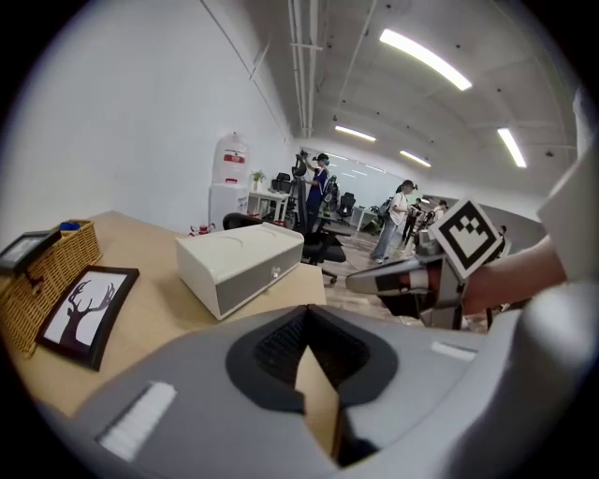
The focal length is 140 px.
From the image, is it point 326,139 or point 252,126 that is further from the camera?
point 326,139

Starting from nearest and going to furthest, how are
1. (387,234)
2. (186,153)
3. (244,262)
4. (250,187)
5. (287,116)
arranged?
(244,262) < (186,153) < (250,187) < (387,234) < (287,116)

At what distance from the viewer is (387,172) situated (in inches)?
162.33

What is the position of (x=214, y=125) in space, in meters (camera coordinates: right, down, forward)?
(-0.752, -0.975, 0.909)

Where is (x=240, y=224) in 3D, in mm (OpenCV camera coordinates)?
(-299, -63, 649)

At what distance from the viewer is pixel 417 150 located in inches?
135.06

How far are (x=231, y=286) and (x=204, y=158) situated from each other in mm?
1301

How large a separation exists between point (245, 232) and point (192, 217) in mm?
1081

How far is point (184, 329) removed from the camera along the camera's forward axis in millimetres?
140

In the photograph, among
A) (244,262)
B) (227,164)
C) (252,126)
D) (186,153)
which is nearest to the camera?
(244,262)

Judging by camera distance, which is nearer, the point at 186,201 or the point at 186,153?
the point at 186,153

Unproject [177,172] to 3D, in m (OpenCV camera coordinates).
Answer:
(-0.862, -0.455, 0.734)

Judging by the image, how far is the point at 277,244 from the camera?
29.7 cm

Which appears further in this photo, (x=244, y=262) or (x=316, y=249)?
(x=316, y=249)

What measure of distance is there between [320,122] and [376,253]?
168.68 inches

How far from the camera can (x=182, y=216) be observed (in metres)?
0.899

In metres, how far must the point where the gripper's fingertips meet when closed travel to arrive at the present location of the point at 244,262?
0.138

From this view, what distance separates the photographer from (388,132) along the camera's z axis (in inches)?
134.00

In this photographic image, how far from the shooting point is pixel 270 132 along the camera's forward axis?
2.194m

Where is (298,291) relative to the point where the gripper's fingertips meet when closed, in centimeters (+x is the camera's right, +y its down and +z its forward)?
(-1.5, 5.9, 17.4)

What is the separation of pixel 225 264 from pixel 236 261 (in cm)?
1.9

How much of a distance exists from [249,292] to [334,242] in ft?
4.495

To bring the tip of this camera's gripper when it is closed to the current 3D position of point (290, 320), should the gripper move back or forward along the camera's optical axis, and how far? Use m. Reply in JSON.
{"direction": "back", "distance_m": 0.030}

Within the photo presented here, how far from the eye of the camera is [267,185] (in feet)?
9.558

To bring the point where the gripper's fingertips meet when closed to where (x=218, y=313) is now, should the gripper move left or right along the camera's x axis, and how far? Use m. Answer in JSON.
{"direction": "left", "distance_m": 0.123}

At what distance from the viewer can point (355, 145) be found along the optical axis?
3953 mm

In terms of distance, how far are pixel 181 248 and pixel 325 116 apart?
17.092ft
